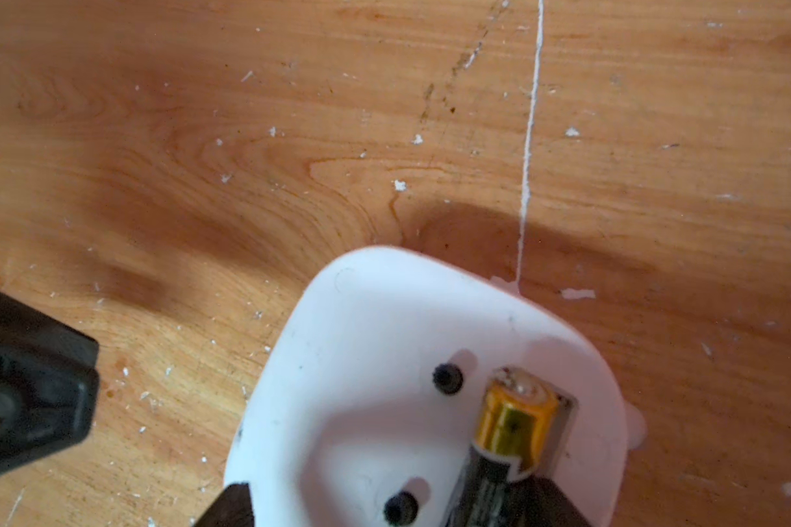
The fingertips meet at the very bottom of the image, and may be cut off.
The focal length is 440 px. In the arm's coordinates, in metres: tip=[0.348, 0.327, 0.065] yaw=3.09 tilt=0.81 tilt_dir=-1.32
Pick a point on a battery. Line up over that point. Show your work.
Battery: pixel (496, 485)
Going straight down, the gripper lands at: (399, 503)
Offset right in the picture ≈ 0.023 m
Offset up in the picture ≈ 0.005 m
Picture right, in the arm's axes = (cos(yaw), sin(yaw)) = (cos(3.09), sin(3.09)) = (-0.999, 0.052)
Picture up, in the arm's axes = (-sin(yaw), cos(yaw)) = (-0.052, -0.999)
Move = offset right × picture right + offset up × picture up = 0.023 × (-0.999, 0.052) + 0.005 × (-0.052, -0.999) = (-0.023, -0.004) m
Target = tip + move = (0.348, 0.327) + (-0.023, -0.004) = (0.325, 0.323) m
Distance to move = √((-0.023)² + (-0.004)²) = 0.023 m
Already lined up (within 0.02 m)? 0.023 ≥ 0.02, so no
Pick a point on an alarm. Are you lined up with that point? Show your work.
Alarm: pixel (375, 362)
Going straight down, the gripper lands at: (399, 503)
Offset right in the picture ≈ -0.006 m
Offset up in the picture ≈ 0.029 m
Picture right, in the arm's axes = (cos(yaw), sin(yaw)) = (cos(3.09), sin(3.09)) = (-0.999, 0.052)
Picture up, in the arm's axes = (-sin(yaw), cos(yaw)) = (-0.052, -0.999)
Move = offset right × picture right + offset up × picture up = -0.006 × (-0.999, 0.052) + 0.029 × (-0.052, -0.999) = (0.004, -0.029) m
Target = tip + move = (0.348, 0.327) + (0.004, -0.029) = (0.352, 0.298) m
Distance to move = √(0.004² + (-0.029)²) = 0.029 m
Lined up (within 0.02 m)? 0.029 ≥ 0.02, so no
